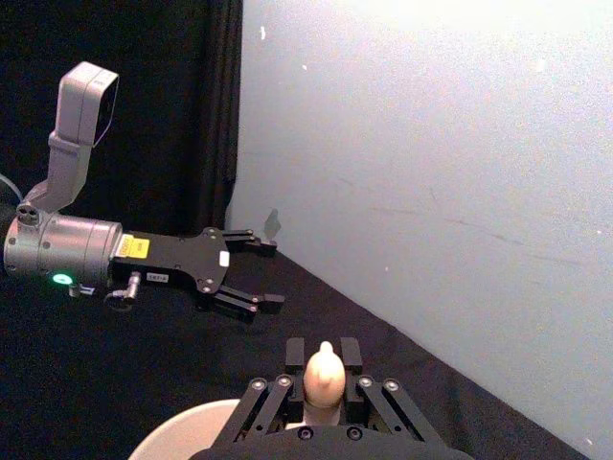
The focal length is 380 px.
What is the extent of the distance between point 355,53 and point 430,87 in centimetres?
16.4

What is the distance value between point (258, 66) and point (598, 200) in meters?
0.710

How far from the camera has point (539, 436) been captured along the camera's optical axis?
367 mm

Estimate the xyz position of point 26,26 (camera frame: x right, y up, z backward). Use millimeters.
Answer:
(-536, 393, -721)

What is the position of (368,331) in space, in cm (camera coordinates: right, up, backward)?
(8.8, -14.0, -52.3)

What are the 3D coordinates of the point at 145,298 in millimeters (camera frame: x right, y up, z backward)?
(-222, -95, -524)

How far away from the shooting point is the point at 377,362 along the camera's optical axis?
0.452 m

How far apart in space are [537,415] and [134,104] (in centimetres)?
91.1

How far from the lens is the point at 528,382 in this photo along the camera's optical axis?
40.2cm

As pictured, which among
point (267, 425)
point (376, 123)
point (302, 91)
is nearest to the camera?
point (267, 425)

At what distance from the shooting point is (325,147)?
26.09 inches

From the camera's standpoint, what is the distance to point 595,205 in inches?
13.70

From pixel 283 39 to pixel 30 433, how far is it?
2.396 feet

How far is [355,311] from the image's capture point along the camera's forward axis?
57.2cm

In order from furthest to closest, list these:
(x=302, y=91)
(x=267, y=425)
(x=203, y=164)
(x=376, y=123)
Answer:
(x=203, y=164) > (x=302, y=91) > (x=376, y=123) > (x=267, y=425)

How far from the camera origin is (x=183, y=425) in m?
0.240

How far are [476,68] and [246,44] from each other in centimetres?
61.0

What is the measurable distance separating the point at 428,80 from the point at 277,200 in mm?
403

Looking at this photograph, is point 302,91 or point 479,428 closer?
point 479,428

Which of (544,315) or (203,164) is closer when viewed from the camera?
(544,315)

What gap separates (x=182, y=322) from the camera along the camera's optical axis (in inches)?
18.79

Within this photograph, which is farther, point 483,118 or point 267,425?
point 483,118

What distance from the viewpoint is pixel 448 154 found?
18.44 inches
